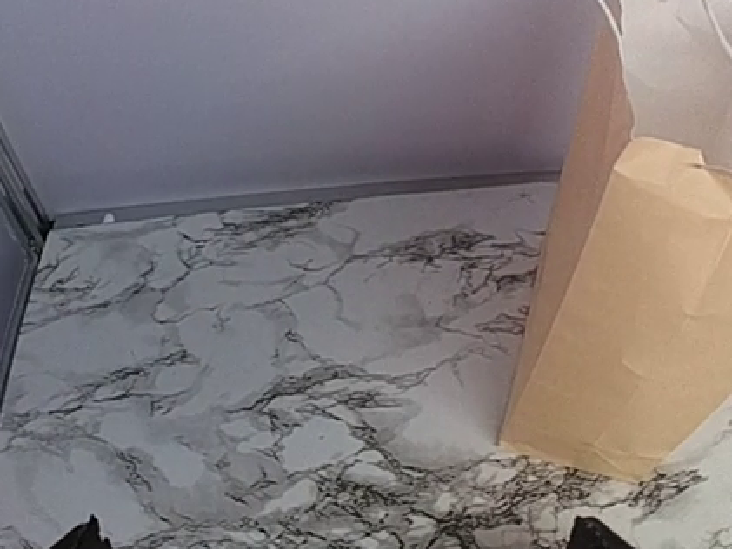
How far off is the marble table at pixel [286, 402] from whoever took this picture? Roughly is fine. 43 centimetres
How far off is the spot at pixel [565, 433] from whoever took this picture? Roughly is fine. 35 centimetres
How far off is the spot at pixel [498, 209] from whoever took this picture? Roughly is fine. 55 centimetres
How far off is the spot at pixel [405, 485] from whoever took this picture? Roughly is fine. 39 centimetres
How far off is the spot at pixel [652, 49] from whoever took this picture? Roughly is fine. 36 centimetres
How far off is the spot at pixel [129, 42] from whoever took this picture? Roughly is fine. 44 centimetres
